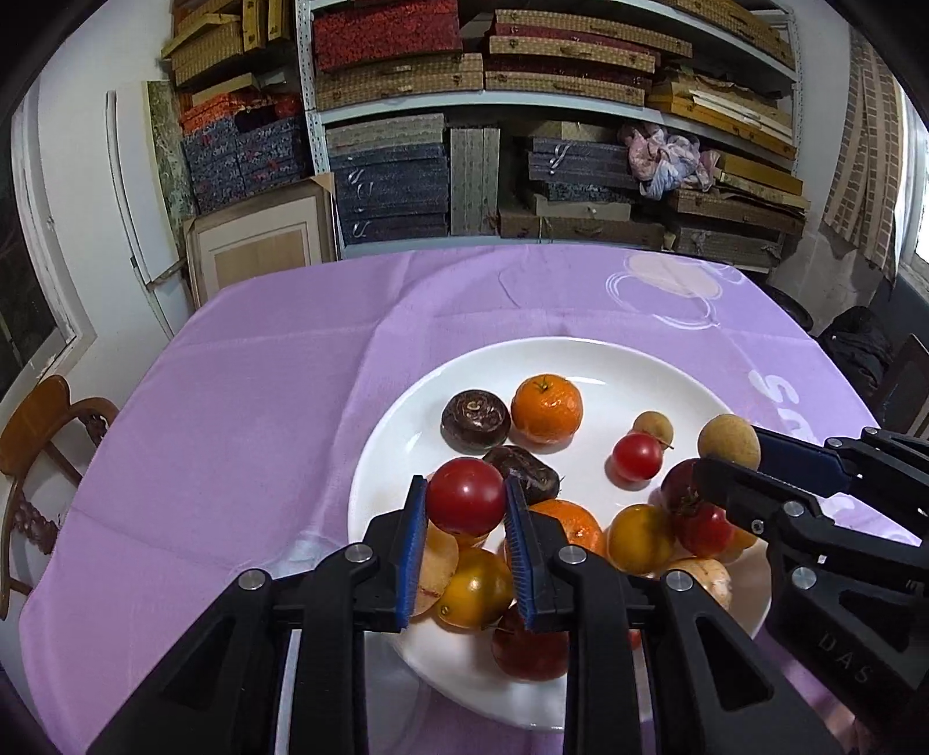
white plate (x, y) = column 656, row 372
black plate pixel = not found
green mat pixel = not in this picture
